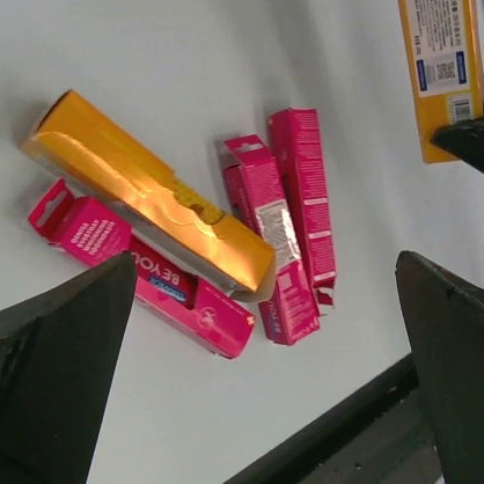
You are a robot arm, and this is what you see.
Not the length, the width: how wide is the orange carton at pixel (73,141)? Report lengths in m. No need to be exact. Just the number.
Answer:
0.04
What is the length of the orange carton at pixel (73,141) at its widest or tallest, whichever is longer? Report lengths in m. No need to be exact. Just the number.
Answer:
0.20
Using depth, how far is the orange carton at pixel (73,141) from the box at pixel (81,226)? Report lengths in m. No need to be exact. Just the number.
Answer:
0.05
